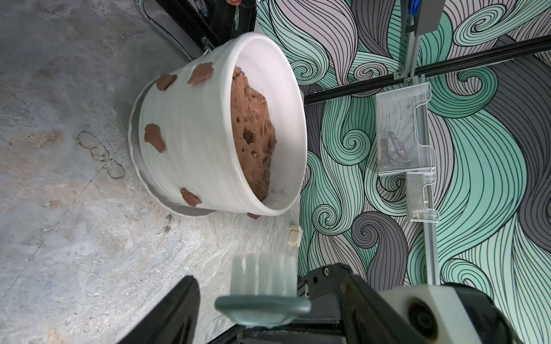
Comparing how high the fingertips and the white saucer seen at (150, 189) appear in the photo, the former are lower.
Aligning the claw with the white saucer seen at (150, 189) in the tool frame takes 16.3 cm to the left and 4.5 cm down.
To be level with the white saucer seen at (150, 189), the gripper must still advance 15.9 cm.
